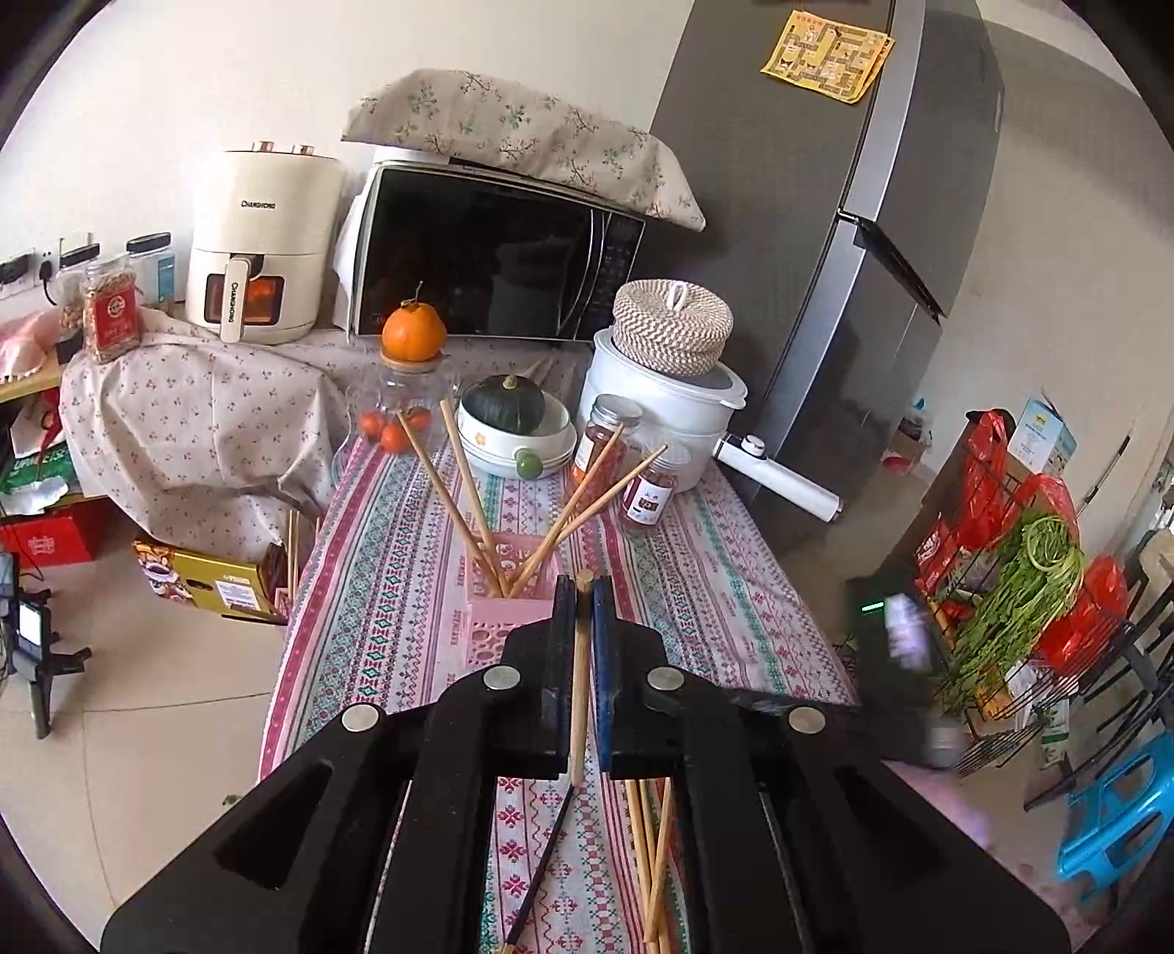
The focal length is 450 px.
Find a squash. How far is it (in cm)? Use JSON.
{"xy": [507, 402], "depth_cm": 58.9}
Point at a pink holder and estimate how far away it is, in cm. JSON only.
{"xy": [491, 617], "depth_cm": 33.0}
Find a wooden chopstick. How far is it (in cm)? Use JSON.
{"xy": [454, 442], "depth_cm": 35.7}
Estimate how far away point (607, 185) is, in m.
0.610
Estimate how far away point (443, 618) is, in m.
0.406
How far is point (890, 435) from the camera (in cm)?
123.4
